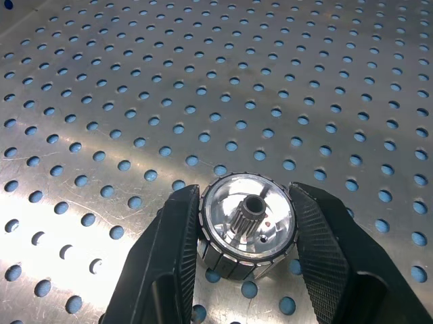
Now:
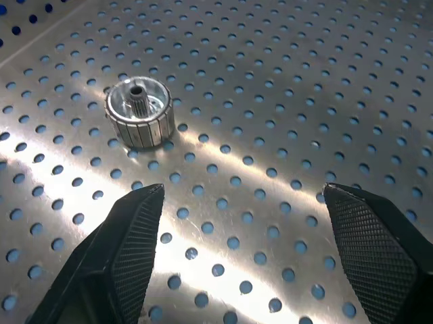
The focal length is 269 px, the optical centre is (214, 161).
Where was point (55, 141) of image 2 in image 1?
out of view
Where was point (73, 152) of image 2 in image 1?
out of view
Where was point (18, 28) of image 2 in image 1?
out of view
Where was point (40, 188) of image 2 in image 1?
out of view
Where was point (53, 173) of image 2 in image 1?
out of view
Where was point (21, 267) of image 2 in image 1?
out of view
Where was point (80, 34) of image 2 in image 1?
out of view
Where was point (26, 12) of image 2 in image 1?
out of view
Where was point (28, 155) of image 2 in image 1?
out of view
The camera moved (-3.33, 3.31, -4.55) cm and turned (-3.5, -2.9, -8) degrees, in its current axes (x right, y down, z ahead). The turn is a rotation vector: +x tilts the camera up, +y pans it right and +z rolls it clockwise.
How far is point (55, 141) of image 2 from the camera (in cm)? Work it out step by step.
Same point in image 1: out of view, so can't triangulate
Depth by eye ≈ 17.0 cm
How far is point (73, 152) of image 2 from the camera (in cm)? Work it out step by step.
Same point in image 1: out of view, so can't triangulate
Depth by eye ≈ 16.5 cm
